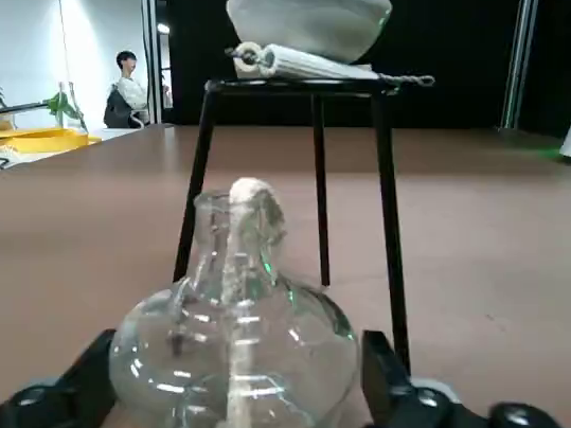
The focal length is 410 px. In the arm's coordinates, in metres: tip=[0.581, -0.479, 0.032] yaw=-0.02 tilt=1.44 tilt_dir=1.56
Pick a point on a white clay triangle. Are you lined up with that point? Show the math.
White clay triangle: pixel (299, 63)
Where the gripper would land if lowered vertically: (249, 408)
Offset right in the image: about 0.020 m
Offset up in the image: about 0.011 m
Image right, in the arm's axes = (cos(yaw), sin(yaw)) = (cos(-0.02), sin(-0.02)) = (1.000, -0.020)
Image up, in the arm's axes = (-sin(yaw), cos(yaw)) = (0.020, 1.000)
Move = offset right * image right + offset up * image up = 0.020 * (1.000, -0.020) + 0.011 * (0.020, 1.000) = (0.020, 0.011) m
Goal = tip + move = (0.581, -0.479) + (0.020, 0.011) = (0.601, -0.468) m
Length of the move = sqrt(0.020^2 + 0.011^2) = 0.023 m
Lined up (within 0.02 m)? 0.023 >= 0.02, so no
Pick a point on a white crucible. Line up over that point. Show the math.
White crucible: pixel (308, 16)
Where the gripper would land if lowered vertically: (249, 408)
Offset right in the image: about 0.024 m
Offset up in the image: about 0.016 m
Image right, in the arm's axes = (cos(yaw), sin(yaw)) = (cos(-0.02), sin(-0.02)) = (1.000, -0.020)
Image up, in the arm's axes = (-sin(yaw), cos(yaw)) = (0.020, 1.000)
Move = offset right * image right + offset up * image up = 0.024 * (1.000, -0.020) + 0.016 * (0.020, 1.000) = (0.024, 0.016) m
Goal = tip + move = (0.581, -0.479) + (0.024, 0.016) = (0.605, -0.463) m
Length of the move = sqrt(0.024^2 + 0.016^2) = 0.029 m
Lined up before the move (within 0.02 m)? 0.029 >= 0.02, so no
